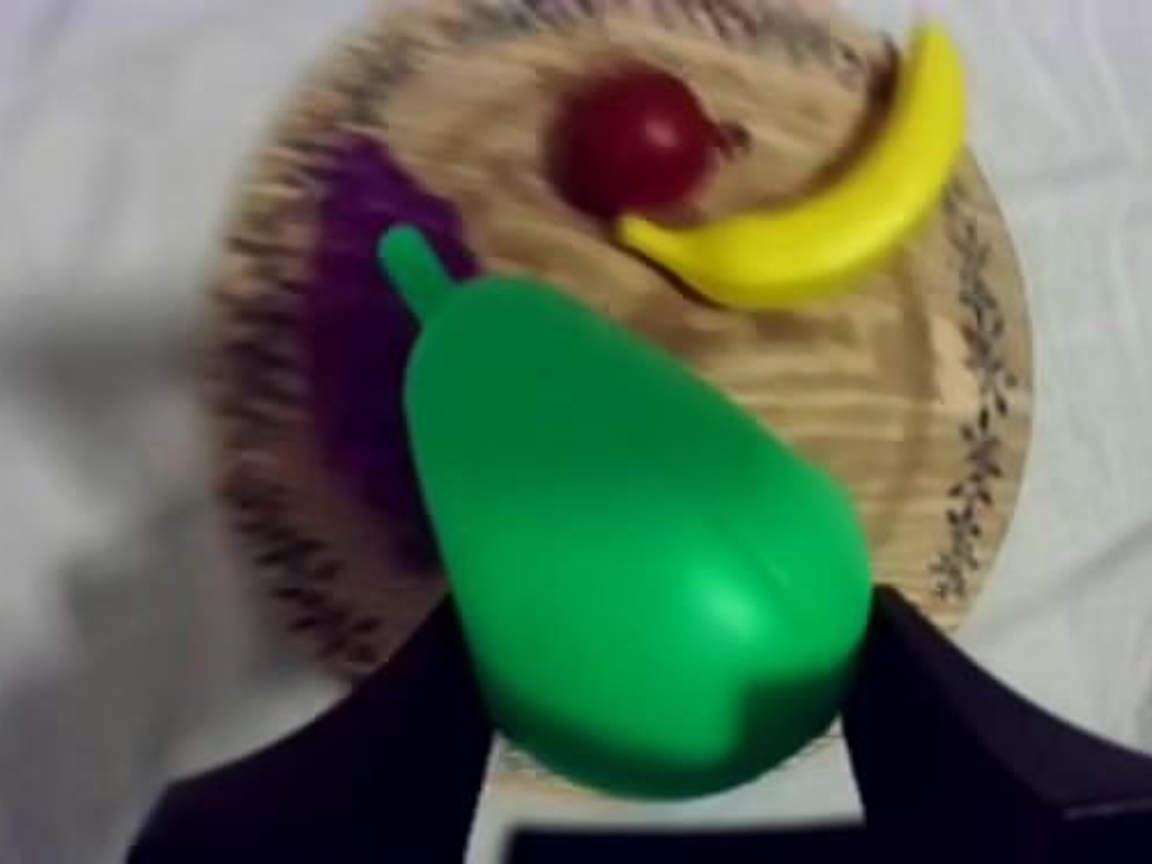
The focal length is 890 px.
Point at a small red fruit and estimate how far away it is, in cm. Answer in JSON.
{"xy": [638, 143], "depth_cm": 28.1}
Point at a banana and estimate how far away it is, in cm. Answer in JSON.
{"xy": [762, 258], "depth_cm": 30.5}
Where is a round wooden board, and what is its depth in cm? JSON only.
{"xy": [879, 373], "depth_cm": 35.2}
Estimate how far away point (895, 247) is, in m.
0.32
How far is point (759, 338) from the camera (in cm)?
34.1
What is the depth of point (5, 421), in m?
0.27
